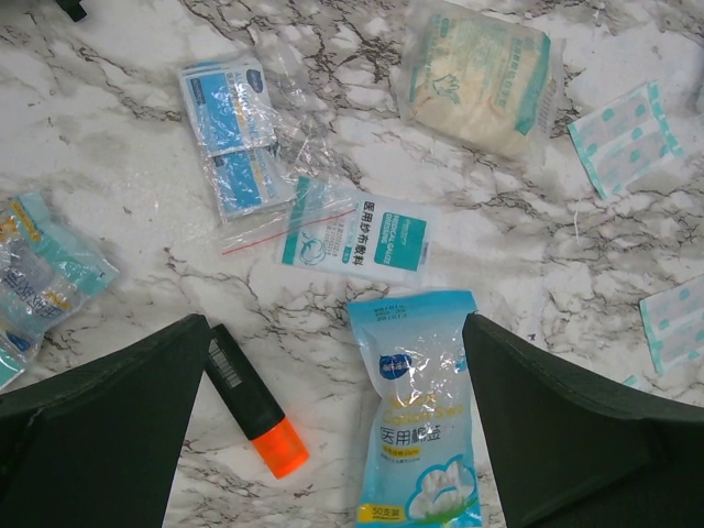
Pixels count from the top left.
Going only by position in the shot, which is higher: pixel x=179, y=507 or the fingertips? The fingertips are higher in the shot.
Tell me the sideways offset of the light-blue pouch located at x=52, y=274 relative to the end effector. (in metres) Just about 0.166 m to the left.
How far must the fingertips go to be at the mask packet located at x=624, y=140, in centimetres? Estimated at 31.6 cm.
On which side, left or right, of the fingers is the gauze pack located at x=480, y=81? The gauze pack located at x=480, y=81? right.
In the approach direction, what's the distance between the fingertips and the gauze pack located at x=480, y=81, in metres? The gauze pack located at x=480, y=81: 0.204 m.
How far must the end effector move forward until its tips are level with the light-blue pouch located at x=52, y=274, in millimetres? Close to 73 mm.
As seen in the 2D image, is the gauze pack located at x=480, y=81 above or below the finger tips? In the 2D image, the gauze pack located at x=480, y=81 is above the finger tips.
